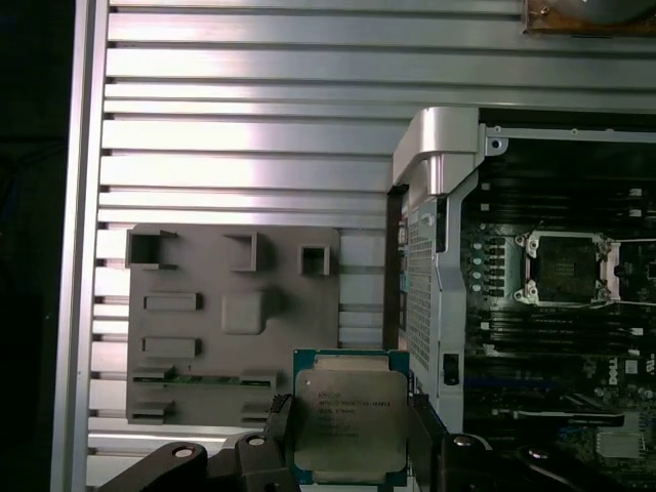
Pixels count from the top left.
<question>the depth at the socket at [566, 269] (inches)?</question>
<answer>15.9</answer>
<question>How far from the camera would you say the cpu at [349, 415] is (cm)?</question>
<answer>15.3</answer>
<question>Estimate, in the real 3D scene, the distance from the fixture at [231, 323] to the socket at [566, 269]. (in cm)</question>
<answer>33.1</answer>
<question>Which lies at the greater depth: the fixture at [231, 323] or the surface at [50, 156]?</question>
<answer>surface at [50, 156]</answer>
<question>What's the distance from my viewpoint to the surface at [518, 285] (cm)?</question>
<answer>40.4</answer>
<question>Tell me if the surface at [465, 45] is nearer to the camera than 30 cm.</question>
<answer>no</answer>
